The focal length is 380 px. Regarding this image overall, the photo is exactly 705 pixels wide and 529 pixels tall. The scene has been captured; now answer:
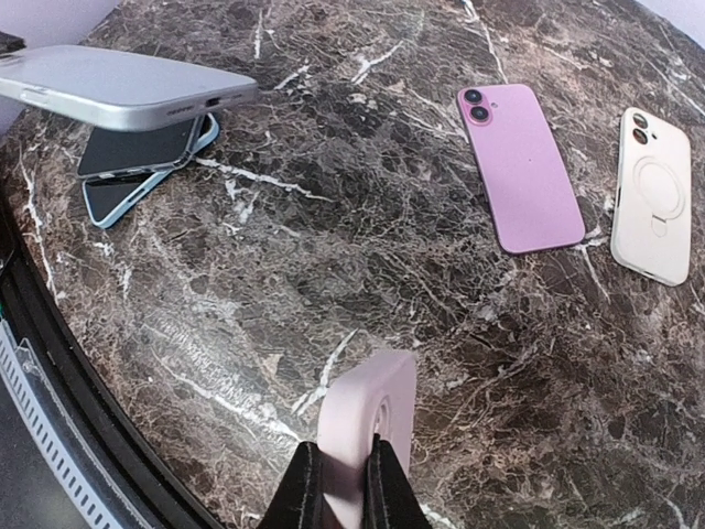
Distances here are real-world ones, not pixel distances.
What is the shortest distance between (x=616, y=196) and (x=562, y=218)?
6.3 cm

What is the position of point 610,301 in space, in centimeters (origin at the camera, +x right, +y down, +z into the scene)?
(19.5, 2.6, 22.6)

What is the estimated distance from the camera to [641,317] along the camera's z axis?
8.58 inches

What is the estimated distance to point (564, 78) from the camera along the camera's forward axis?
0.904 feet

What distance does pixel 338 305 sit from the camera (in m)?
0.259

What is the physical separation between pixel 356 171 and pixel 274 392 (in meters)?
0.173

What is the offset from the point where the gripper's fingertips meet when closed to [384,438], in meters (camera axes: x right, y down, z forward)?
(0.012, -0.001, 0.010)

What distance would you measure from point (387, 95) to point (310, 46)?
10.3 cm

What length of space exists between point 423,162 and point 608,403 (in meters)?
0.226

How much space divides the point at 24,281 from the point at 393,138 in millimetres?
414

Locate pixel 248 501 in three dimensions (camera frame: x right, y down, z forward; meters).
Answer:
(-0.068, 0.171, 0.231)

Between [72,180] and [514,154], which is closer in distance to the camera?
[514,154]

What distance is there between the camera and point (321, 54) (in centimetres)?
32.1

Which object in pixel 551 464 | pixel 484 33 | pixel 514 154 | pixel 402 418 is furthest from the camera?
pixel 484 33

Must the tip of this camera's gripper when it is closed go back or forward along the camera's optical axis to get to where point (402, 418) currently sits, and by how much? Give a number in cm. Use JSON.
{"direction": "forward", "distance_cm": 2.9}

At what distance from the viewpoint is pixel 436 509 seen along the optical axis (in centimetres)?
21.2

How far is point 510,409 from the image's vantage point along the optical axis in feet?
0.727

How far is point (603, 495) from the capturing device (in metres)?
0.191

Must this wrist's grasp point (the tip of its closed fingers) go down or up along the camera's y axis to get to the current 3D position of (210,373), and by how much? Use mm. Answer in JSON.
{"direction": "down", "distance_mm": 27}

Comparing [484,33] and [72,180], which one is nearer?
[484,33]

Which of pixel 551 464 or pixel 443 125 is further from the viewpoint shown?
pixel 443 125

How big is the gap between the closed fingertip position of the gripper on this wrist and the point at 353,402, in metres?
0.020

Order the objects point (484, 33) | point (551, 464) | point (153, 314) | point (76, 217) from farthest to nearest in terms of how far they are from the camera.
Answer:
point (76, 217), point (484, 33), point (153, 314), point (551, 464)

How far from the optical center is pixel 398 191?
0.895ft

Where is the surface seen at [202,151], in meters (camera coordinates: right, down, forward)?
(-0.125, -0.102, 0.313)

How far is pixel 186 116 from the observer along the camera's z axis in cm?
9.7

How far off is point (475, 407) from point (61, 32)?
75.1 centimetres
